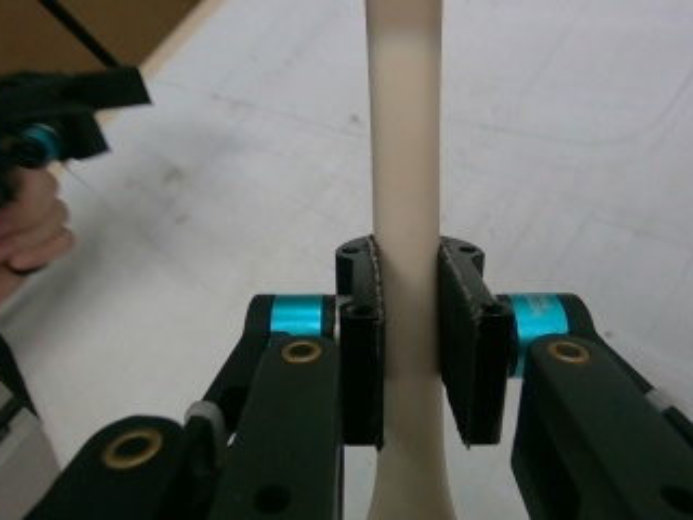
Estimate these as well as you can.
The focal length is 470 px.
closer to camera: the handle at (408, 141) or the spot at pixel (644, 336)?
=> The handle at (408, 141).
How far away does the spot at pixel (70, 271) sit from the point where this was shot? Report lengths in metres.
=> 0.363 m.
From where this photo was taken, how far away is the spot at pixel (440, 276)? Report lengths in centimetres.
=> 9.1 cm.
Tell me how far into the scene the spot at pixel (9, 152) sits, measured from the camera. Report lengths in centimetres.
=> 22.3 cm.
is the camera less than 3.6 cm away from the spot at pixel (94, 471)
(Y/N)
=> N.
